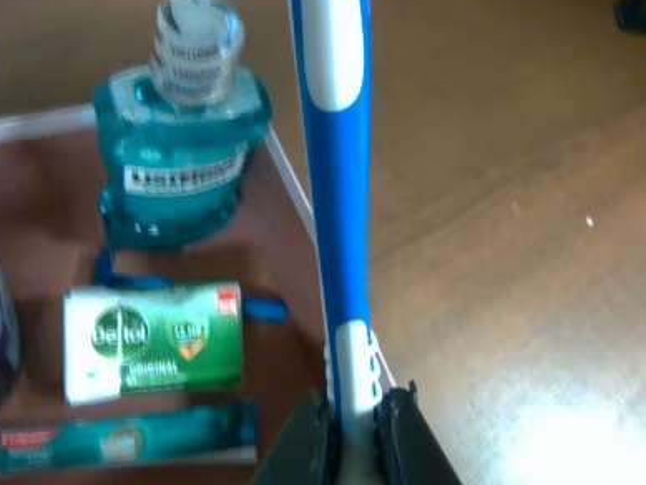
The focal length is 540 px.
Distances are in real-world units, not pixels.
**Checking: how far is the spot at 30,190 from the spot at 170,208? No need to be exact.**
around 7 cm

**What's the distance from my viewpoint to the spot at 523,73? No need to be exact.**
around 52 cm

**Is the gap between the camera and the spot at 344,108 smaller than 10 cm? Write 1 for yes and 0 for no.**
1

